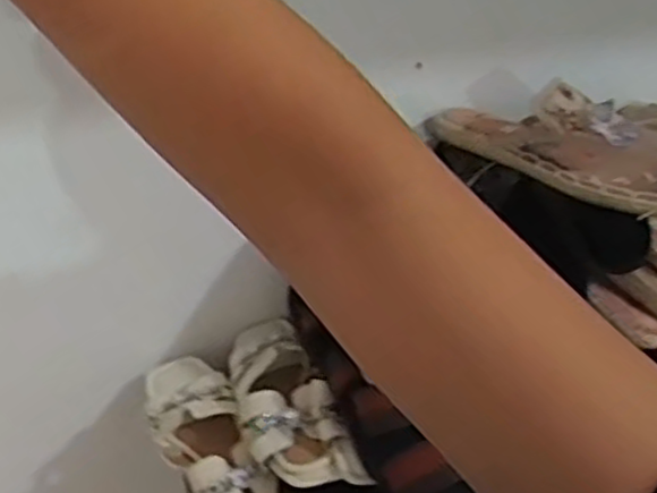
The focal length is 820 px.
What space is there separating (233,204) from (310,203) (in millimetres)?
32

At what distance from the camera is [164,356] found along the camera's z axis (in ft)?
3.16

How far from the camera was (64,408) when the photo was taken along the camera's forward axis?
937 millimetres

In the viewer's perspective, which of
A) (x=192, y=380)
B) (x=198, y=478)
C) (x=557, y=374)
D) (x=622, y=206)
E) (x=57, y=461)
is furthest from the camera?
(x=57, y=461)

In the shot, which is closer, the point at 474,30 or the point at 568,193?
the point at 568,193

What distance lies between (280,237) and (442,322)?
6.4 centimetres

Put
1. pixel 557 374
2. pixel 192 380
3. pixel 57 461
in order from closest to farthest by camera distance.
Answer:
pixel 557 374 < pixel 192 380 < pixel 57 461

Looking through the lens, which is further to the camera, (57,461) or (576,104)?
(57,461)

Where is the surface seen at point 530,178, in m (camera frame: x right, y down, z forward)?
(0.191, -0.064, 0.771)

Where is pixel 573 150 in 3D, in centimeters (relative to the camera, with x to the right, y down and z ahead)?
(22.5, -8.8, 74.7)

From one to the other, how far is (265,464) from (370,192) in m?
0.57

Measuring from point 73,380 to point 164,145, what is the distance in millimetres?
703

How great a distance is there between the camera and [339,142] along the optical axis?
0.27m

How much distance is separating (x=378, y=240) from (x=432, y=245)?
17mm

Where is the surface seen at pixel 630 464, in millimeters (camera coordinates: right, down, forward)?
(89, 64, 244)

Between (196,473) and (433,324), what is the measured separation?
0.61 m

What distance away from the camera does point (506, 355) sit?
0.26 meters

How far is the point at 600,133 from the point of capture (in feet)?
2.40

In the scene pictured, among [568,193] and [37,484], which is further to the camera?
[37,484]

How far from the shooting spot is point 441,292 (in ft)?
0.84

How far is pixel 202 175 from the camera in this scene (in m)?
0.29

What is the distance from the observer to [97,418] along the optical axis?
0.98 meters

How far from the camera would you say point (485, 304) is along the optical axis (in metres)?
0.26
